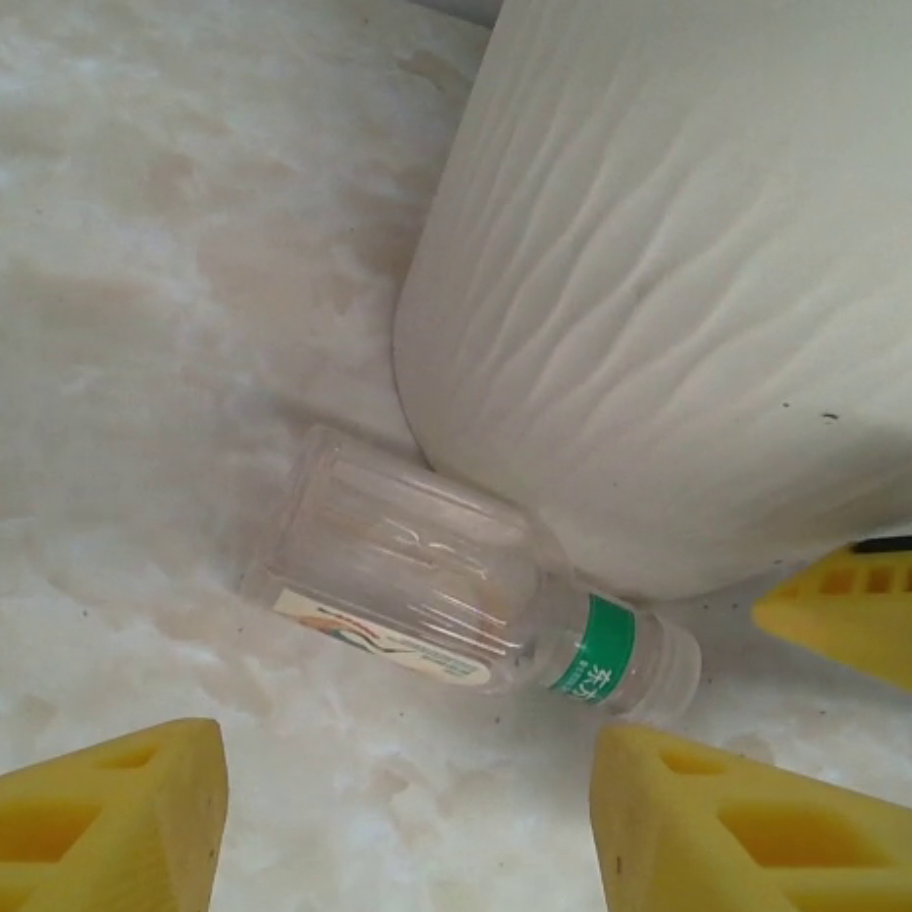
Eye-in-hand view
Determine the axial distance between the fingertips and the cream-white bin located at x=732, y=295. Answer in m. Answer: Roughly 0.107 m.
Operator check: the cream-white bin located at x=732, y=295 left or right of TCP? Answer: Right, that's it.
